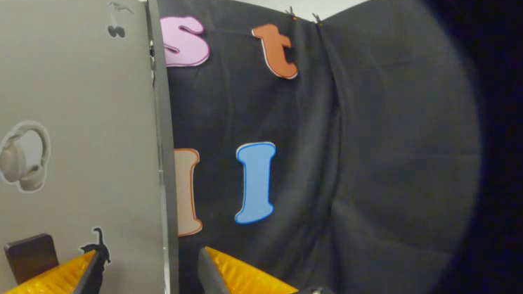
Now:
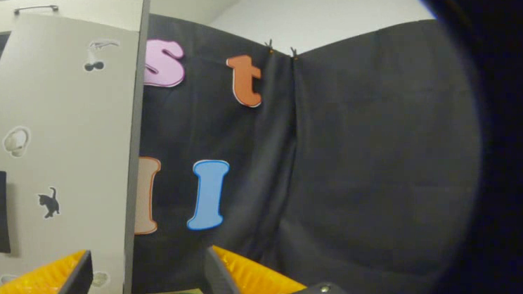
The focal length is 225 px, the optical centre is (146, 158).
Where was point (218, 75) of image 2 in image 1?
[246, 48]
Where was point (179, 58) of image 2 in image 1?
[200, 33]
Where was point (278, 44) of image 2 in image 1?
[299, 11]
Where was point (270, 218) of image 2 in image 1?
[322, 202]
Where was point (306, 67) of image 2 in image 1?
[332, 32]
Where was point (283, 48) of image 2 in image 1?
[305, 14]
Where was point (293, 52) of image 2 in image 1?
[316, 18]
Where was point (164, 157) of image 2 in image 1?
[201, 147]
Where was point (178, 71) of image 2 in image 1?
[201, 47]
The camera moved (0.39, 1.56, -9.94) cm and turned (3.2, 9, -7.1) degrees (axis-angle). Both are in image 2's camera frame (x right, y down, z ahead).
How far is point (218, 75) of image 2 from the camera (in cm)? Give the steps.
Match in image 1: (246, 48)
Lens distortion: too large to triangulate
Estimated depth ≈ 84.2 cm
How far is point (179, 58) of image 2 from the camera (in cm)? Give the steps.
Match in image 1: (200, 33)
Lens distortion: too large to triangulate
Estimated depth ≈ 80.1 cm
